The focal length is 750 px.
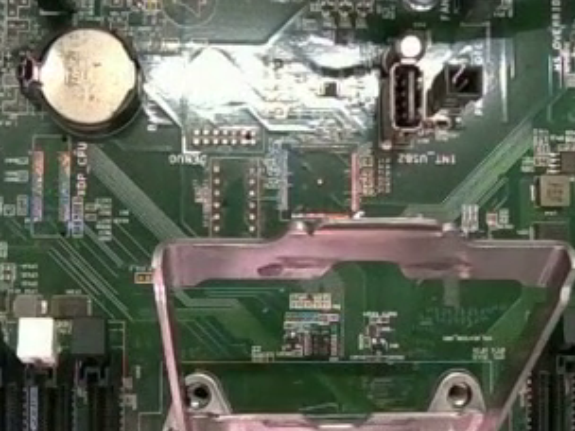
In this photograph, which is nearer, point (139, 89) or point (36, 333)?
point (36, 333)

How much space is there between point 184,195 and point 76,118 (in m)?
0.027

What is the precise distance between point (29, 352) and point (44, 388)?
0.051 ft

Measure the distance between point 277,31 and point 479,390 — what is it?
0.090 m

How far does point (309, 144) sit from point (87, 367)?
6.6 cm

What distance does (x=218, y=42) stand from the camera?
0.168 metres

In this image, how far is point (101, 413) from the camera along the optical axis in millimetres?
153

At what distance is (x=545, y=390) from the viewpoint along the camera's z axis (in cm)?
15.8

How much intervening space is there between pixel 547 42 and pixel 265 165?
69 mm

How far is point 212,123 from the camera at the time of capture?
166 millimetres

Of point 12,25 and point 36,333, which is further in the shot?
point 12,25

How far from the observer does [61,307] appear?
15.8cm

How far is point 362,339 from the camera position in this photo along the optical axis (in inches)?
6.32

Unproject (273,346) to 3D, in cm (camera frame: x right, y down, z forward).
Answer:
(-0.3, 2.8, 15.9)

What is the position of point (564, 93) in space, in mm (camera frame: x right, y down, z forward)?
(62, -27, 171)

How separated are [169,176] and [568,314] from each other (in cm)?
8.8

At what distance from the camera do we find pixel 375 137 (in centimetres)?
16.7

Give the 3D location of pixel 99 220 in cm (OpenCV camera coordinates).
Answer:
(-4.0, 0.1, 16.1)

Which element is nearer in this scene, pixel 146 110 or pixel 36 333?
pixel 36 333

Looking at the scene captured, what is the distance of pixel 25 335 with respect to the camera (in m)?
0.140

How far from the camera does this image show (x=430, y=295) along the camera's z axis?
163 millimetres
